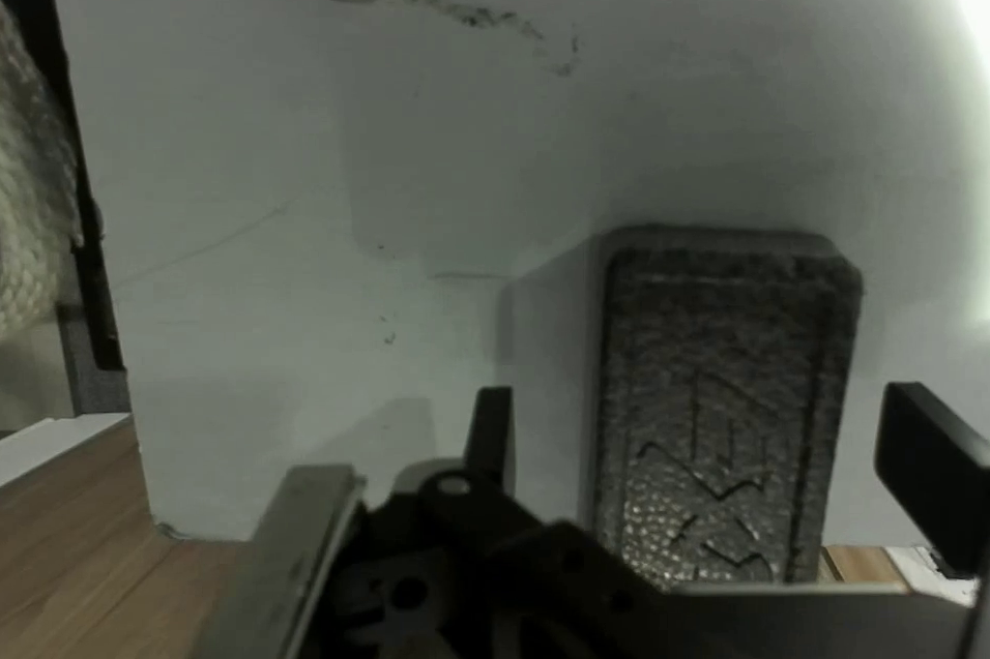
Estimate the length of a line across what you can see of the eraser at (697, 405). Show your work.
True span ≈ 5.2 cm
Edge pixels: (596, 396), (840, 420)
Span in pixels = √((840 − 596)² + (420 − 396)²) = 245 px
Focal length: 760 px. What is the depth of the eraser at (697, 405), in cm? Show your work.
Depth = focal length × true span ÷ span in pixels = 760 × 5.2 ÷ 245 = 16.1 cm
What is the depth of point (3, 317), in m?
0.226
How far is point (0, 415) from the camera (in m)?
1.074
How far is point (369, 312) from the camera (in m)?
0.185
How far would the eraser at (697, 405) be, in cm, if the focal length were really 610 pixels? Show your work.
Depth = focal length × true span ÷ span in pixels = 610 × 5.2 ÷ 245 = 12.9 cm
